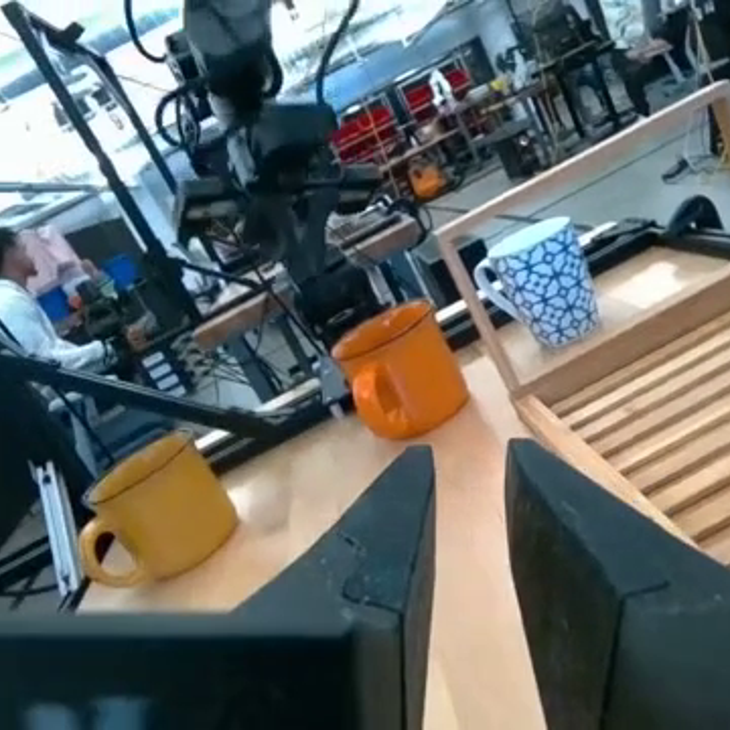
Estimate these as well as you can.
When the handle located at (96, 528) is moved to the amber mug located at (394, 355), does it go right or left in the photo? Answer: right
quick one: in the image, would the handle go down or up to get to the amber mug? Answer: up
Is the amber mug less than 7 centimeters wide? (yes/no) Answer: no
